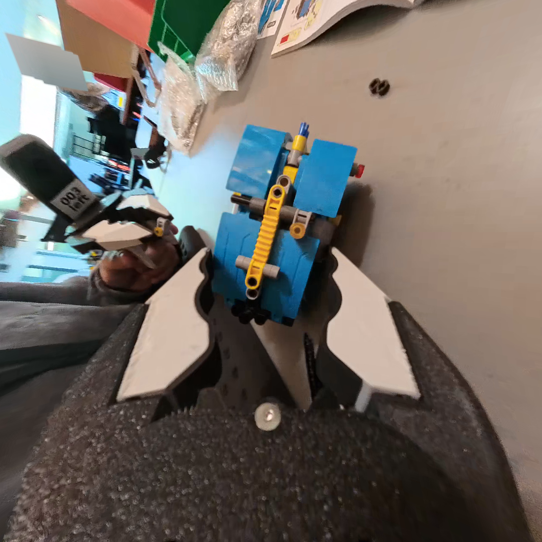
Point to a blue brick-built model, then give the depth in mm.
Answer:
(264, 234), 124 mm

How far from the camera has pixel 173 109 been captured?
468 millimetres

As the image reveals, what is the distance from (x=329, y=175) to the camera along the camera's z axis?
12.2 cm

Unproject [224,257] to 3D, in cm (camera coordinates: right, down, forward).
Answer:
(-2.8, -0.8, 13.6)

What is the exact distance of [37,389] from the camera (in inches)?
8.42

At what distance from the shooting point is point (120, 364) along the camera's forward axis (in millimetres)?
67

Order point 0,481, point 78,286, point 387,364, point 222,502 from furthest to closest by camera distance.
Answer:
point 78,286 → point 0,481 → point 387,364 → point 222,502

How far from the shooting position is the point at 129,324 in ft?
0.262

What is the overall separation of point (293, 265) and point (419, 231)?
0.070 meters

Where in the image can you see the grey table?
(440,205)

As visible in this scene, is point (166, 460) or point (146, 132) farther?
point (146, 132)

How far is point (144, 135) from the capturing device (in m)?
1.186

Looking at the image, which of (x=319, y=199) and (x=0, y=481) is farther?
(x=0, y=481)

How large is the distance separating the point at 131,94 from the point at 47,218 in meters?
4.241

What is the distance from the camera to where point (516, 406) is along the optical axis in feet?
0.286

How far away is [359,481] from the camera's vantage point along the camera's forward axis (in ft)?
0.138

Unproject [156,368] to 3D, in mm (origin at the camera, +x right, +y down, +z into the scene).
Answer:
(-33, 28, 66)

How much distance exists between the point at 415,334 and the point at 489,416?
58 mm

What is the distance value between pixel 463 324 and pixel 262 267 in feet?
0.321
